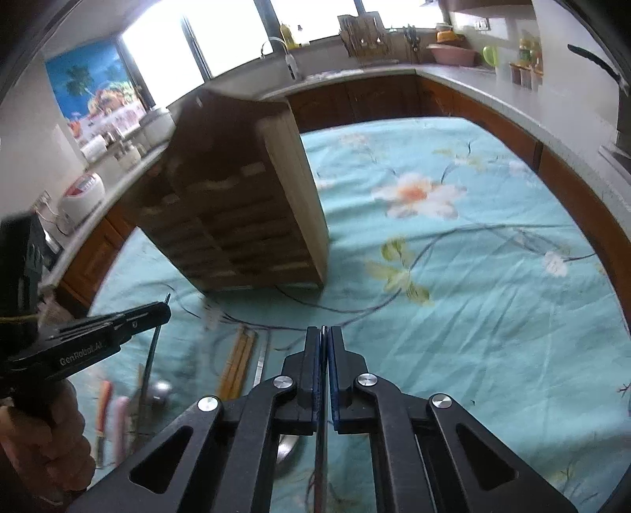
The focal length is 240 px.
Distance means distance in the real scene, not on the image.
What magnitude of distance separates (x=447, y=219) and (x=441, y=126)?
0.268 m

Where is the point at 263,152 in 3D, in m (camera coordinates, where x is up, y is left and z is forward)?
(0.060, 0.029, 0.111)

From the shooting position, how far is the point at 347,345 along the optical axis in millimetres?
156

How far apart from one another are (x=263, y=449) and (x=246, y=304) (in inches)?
6.59

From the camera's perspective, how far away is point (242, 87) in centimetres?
123.3

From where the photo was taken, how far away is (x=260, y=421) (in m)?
0.051

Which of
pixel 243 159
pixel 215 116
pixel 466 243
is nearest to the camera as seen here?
pixel 243 159

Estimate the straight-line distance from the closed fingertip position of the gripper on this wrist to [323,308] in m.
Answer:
0.051

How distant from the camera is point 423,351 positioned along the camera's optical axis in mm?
138

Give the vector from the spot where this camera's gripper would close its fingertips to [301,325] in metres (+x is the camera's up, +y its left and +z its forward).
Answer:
(-0.005, 0.015, 0.047)

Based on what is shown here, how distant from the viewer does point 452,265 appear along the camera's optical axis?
0.553 feet

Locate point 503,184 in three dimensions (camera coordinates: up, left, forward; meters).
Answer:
(0.099, -0.212, 0.208)

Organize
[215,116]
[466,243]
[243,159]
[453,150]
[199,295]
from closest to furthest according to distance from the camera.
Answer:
[243,159], [215,116], [466,243], [199,295], [453,150]

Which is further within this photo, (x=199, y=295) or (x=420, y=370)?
(x=199, y=295)

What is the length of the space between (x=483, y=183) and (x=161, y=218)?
31.6 centimetres

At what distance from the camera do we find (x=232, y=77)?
3.861ft

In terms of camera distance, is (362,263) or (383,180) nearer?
(362,263)

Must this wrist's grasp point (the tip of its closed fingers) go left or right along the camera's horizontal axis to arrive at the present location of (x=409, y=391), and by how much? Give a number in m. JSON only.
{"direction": "right", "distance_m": 0.052}

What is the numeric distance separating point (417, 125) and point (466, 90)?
0.286 m

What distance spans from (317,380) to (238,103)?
175mm

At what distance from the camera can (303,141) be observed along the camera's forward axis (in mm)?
396

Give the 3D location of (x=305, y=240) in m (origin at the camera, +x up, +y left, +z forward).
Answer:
(0.019, 0.009, 0.159)

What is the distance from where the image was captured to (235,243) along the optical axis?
16.5 centimetres

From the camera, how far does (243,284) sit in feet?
0.668

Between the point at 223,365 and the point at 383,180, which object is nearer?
the point at 223,365

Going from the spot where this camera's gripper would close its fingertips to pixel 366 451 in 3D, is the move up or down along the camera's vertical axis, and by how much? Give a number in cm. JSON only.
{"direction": "down", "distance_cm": 6.7}

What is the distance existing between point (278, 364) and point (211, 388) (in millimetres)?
60
